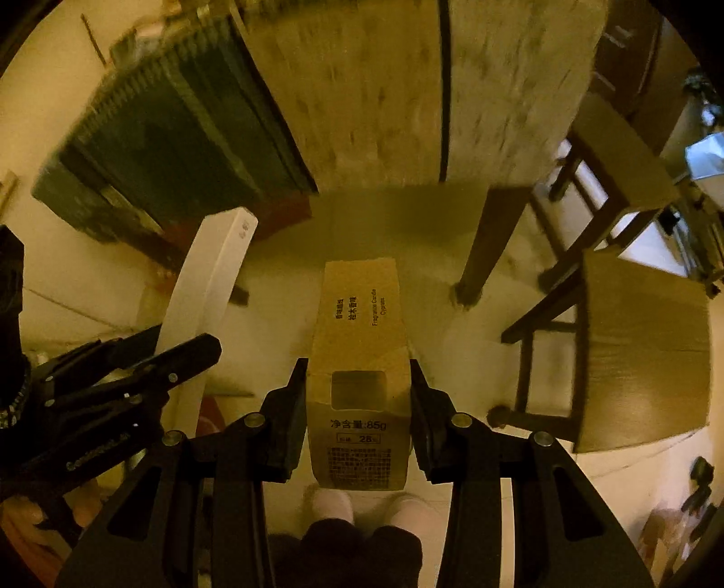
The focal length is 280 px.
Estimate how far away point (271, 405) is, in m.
0.09
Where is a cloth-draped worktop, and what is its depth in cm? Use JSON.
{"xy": [362, 91], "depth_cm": 16.0}
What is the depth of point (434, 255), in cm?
74.9
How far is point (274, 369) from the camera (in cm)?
73.0
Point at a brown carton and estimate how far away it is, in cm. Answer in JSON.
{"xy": [360, 362], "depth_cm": 10.8}
